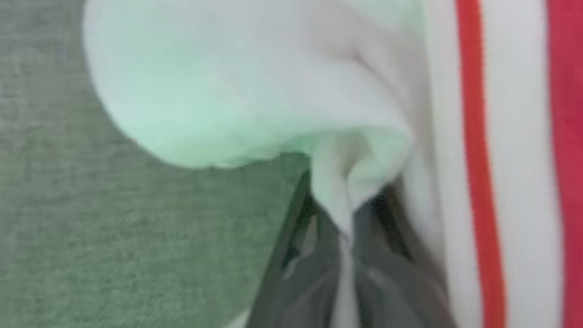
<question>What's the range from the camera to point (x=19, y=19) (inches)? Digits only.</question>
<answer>4.8</answer>
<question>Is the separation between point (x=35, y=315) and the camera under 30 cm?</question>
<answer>Yes</answer>
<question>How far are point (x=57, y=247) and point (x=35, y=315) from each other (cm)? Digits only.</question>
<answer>1.6</answer>
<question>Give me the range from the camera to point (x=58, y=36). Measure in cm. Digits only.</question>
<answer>12.0</answer>
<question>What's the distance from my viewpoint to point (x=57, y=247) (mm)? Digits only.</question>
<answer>125</answer>
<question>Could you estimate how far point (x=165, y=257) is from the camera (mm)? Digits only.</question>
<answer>123</answer>
